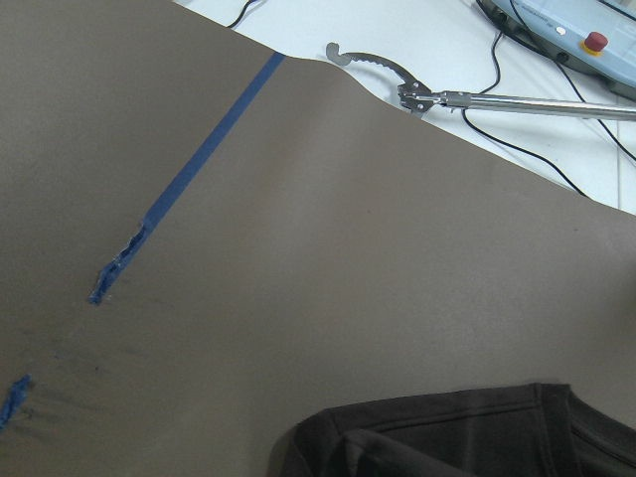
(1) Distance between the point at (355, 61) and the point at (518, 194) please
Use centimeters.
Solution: Estimated: 29.6 cm.
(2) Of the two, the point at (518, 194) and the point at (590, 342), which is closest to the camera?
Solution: The point at (590, 342) is the nearer one.
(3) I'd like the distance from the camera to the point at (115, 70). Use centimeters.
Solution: Roughly 34.2 cm.
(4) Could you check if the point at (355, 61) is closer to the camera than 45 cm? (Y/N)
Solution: N
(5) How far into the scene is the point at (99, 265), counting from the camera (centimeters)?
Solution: Close to 26.3 cm.
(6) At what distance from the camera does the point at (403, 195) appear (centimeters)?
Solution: Estimated at 34.6 cm.
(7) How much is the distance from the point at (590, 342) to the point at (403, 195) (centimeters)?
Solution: About 16.4 cm apart.
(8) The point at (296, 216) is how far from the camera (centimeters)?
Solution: Its depth is about 31.3 cm.
